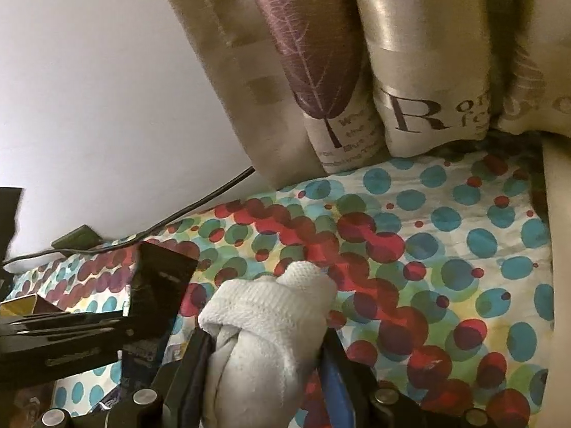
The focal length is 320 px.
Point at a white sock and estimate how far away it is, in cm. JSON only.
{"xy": [267, 325], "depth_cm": 9.8}
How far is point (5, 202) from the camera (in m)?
0.11
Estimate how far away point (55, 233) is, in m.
0.40
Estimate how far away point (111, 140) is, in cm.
27.1
